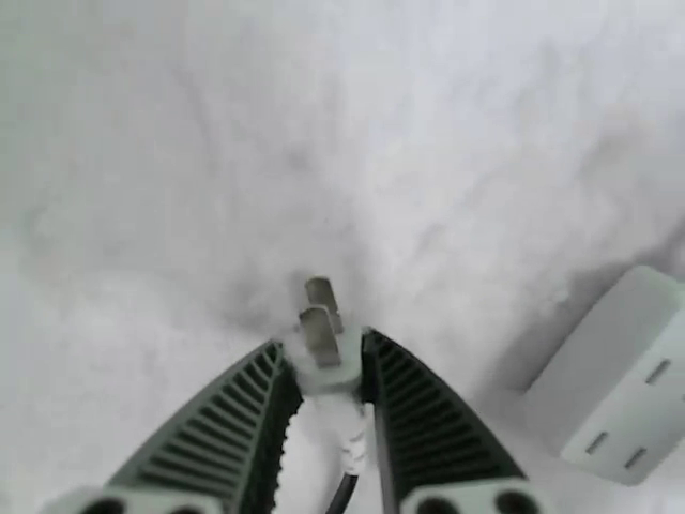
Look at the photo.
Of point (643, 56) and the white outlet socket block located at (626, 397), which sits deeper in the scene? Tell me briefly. The white outlet socket block located at (626, 397) lies farther out.
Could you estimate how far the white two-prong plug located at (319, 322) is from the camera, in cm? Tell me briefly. It's roughly 11.0cm from the lens.
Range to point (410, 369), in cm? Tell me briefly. Maybe 10.7cm.
